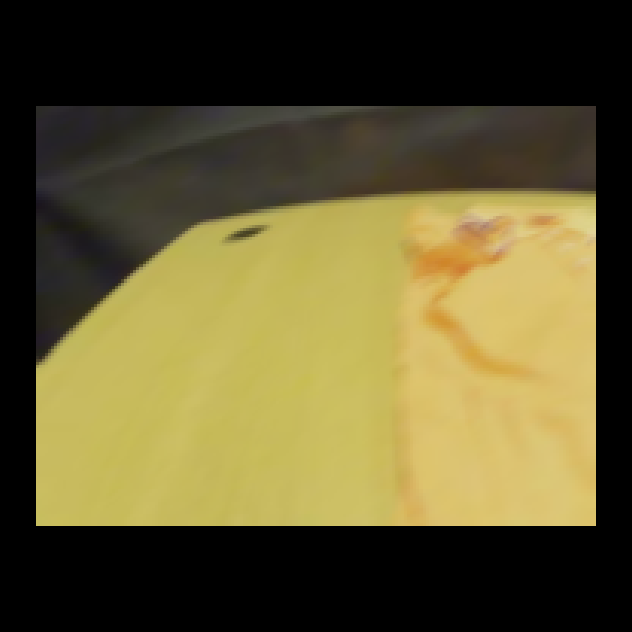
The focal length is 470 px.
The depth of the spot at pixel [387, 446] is 22.9cm.
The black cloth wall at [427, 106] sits 76.0cm from the camera.
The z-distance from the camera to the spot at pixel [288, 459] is 23.6cm.
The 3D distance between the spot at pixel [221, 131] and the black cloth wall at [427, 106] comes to 38.2cm.
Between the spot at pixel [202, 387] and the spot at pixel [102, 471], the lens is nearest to the spot at pixel [102, 471].
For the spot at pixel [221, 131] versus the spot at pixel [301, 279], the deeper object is the spot at pixel [221, 131].
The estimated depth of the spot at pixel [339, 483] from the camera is 21.2cm.
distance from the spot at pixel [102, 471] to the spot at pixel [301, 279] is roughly 28.5cm
